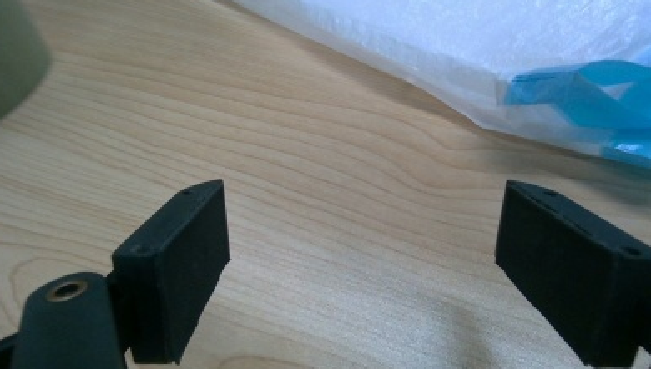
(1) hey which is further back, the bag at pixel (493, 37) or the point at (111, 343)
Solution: The bag at pixel (493, 37)
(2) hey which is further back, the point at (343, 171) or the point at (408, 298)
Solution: The point at (343, 171)
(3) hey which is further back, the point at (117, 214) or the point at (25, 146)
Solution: The point at (25, 146)
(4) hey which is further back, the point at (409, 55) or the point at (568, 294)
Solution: The point at (409, 55)
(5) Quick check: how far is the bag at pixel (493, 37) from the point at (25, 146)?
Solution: 0.275m
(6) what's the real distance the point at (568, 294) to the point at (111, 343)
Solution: 0.082m
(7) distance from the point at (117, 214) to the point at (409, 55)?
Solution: 0.175m
